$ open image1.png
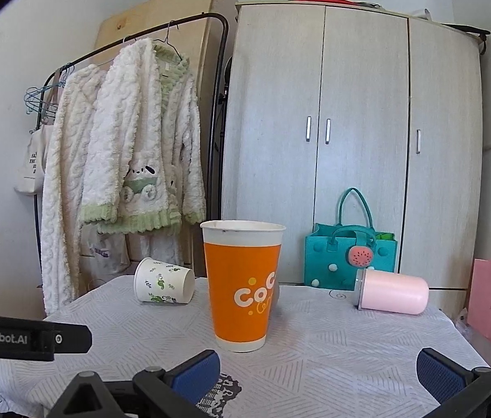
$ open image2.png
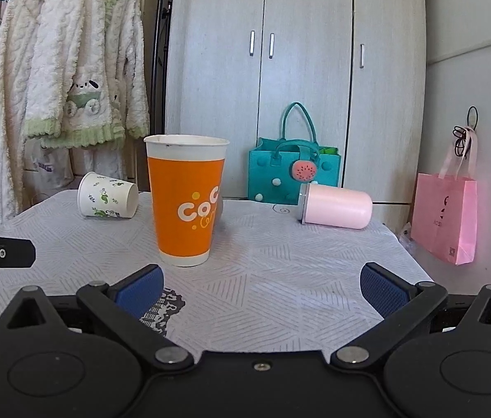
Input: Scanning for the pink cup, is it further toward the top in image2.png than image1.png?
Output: yes
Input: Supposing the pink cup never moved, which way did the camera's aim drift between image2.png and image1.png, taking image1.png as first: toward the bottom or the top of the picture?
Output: the bottom
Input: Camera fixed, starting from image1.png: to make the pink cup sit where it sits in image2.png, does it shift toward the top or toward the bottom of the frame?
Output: toward the top
